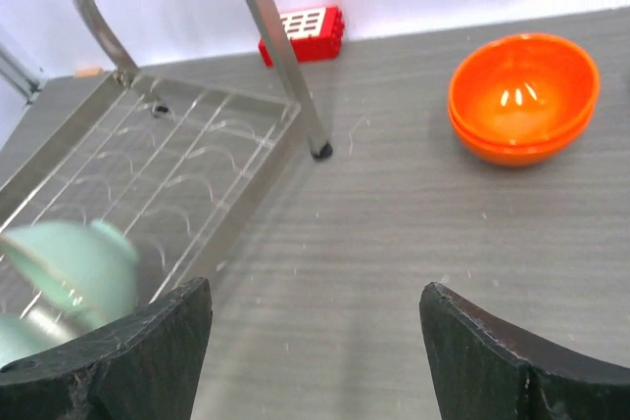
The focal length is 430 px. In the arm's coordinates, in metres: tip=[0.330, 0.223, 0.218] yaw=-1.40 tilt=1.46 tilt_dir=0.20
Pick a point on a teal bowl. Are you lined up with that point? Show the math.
Teal bowl: at (75, 258)
Where the gripper would land if lowered straight down: (392, 409)
Error right in the picture ≈ -0.202 m
Error up in the picture ≈ 0.089 m
Picture right, in the arm's axes = (cos(yaw), sin(yaw)) = (cos(-1.40), sin(-1.40)) = (0.170, -0.985)
Picture up, in the arm's axes = (-sin(yaw), cos(yaw)) = (0.985, 0.170)
Move = error right × picture right + error up × picture up = -0.202 × (0.170, -0.985) + 0.089 × (0.985, 0.170) = (0.053, 0.214) m
Target = tip + move = (0.330, 0.223) + (0.053, 0.214) = (0.383, 0.437) m
Distance to move = √(0.053² + 0.214²) = 0.220 m
Lined up (within 0.02 m)? 0.220 ≥ 0.02, so no
